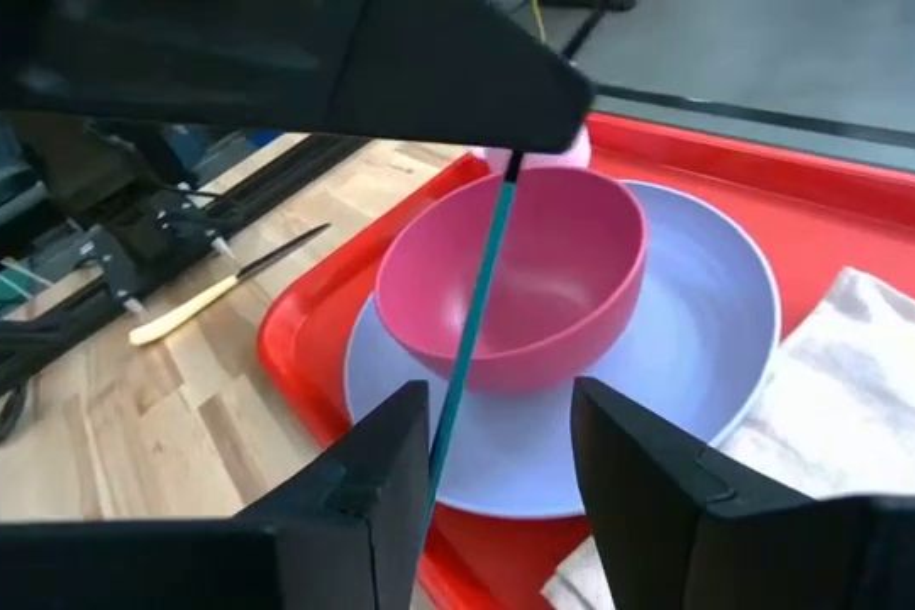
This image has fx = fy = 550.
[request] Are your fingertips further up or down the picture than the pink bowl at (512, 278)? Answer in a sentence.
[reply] In the picture, the fingertips appear further down.
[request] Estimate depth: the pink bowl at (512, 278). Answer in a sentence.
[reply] The camera is 353 mm from the pink bowl at (512, 278).
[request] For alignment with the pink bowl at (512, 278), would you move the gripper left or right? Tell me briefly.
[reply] Right, no doubt.
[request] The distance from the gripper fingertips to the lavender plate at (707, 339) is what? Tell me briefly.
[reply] Approximately 238 mm.
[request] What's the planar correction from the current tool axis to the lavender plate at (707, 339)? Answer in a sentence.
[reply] To center the lavender plate at (707, 339) on the tool axis, the gripper moves 135 mm to the right and 68 mm down.
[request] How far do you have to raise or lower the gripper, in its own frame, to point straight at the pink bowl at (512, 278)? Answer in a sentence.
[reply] The up/down offset of the pink bowl at (512, 278) from the tool axis, in the gripper's frame, is 51 mm down.
